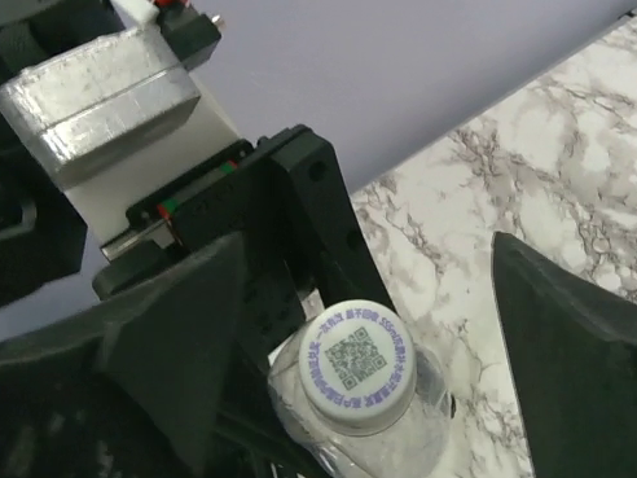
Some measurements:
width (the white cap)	2.8 cm
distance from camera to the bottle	11.9 cm
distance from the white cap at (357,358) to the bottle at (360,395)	0.9 cm
